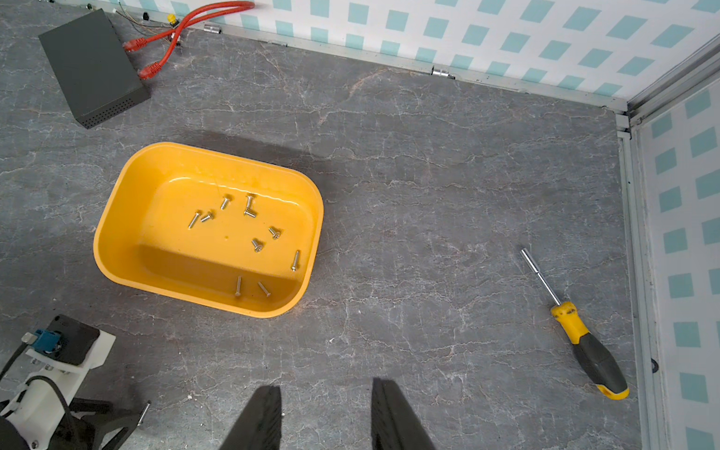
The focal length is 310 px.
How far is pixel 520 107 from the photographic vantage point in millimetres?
526

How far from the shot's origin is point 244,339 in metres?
0.37

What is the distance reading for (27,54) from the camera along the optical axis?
43.9cm

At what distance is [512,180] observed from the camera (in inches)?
19.10

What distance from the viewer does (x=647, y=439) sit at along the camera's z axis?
409 mm

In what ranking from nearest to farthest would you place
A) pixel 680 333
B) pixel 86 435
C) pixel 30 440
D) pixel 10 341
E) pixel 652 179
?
pixel 30 440 < pixel 86 435 < pixel 10 341 < pixel 680 333 < pixel 652 179

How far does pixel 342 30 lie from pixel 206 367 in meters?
0.51

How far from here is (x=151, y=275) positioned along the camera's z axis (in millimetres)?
369

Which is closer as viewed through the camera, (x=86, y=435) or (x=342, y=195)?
(x=86, y=435)

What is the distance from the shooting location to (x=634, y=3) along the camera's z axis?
453 mm

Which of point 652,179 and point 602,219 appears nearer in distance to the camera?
point 602,219

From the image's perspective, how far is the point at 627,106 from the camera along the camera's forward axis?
22.97 inches

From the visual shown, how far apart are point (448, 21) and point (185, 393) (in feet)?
1.95

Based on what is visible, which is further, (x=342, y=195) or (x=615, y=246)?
(x=615, y=246)

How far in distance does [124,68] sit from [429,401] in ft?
1.94

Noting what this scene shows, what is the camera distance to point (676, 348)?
1.539 feet

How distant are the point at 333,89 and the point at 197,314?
362 millimetres

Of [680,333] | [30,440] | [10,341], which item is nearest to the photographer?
[30,440]

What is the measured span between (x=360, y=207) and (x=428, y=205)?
3.79 inches

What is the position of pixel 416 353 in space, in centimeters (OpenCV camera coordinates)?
(6.7, 14.7, 39.5)

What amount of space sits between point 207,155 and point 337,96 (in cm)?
22.0

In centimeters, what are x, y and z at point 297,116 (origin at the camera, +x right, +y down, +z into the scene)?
(-9.6, -15.2, 46.9)

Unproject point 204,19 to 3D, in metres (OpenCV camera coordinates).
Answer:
(-0.254, -0.311, 0.490)
